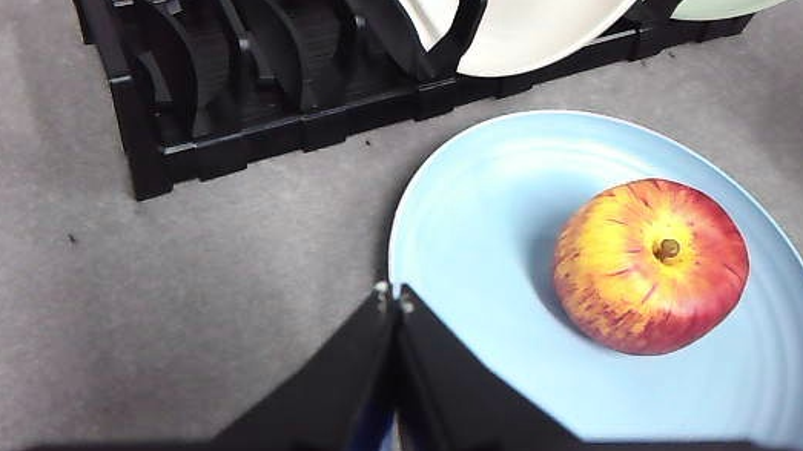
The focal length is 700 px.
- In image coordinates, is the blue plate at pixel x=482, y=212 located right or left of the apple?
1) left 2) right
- 1
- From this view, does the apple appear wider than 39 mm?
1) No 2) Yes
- 2
